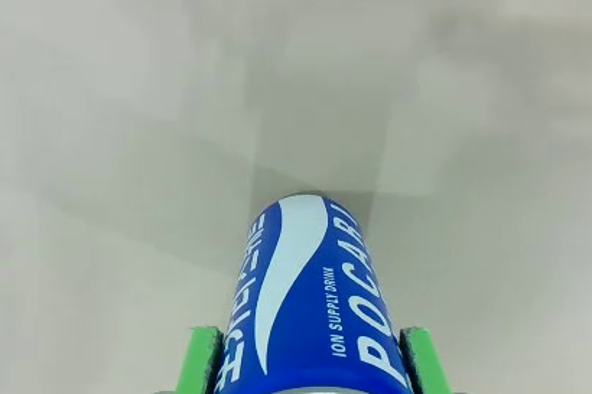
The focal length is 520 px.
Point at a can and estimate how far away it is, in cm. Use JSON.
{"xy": [309, 325], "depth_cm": 11.8}
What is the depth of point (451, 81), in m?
0.211
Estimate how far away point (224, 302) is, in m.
0.233
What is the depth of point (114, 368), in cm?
23.8
